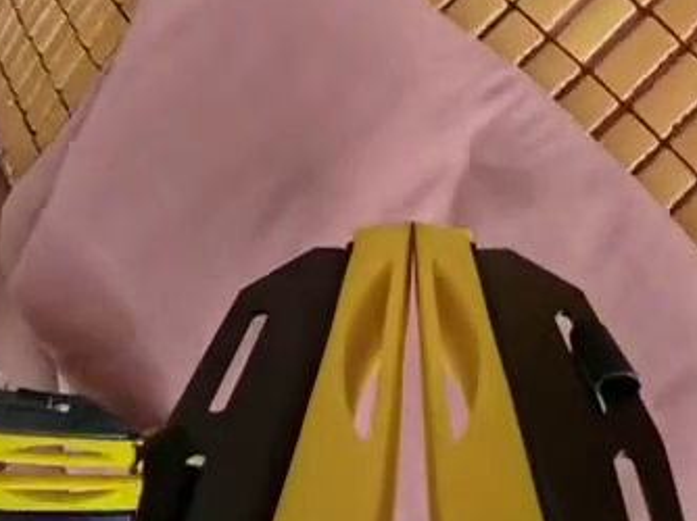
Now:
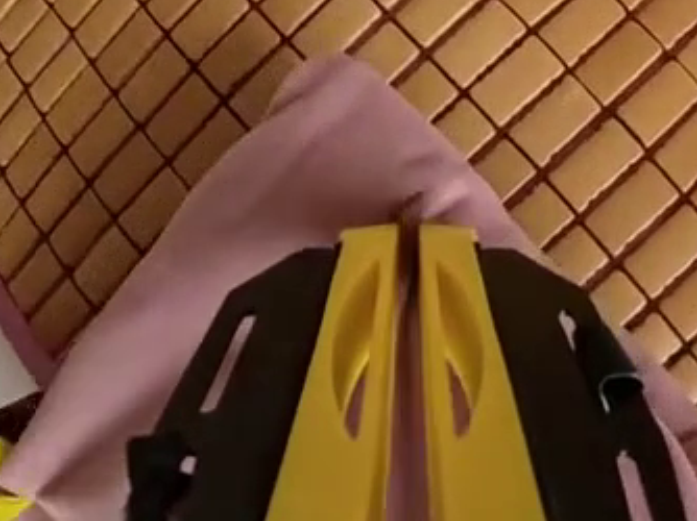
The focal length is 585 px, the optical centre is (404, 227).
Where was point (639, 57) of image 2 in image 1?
out of view
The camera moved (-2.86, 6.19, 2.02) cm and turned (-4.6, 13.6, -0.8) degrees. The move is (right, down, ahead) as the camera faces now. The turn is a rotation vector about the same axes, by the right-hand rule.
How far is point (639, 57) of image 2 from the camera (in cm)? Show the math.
Match in image 1: out of view, so can't triangulate
Depth ≈ 24.7 cm
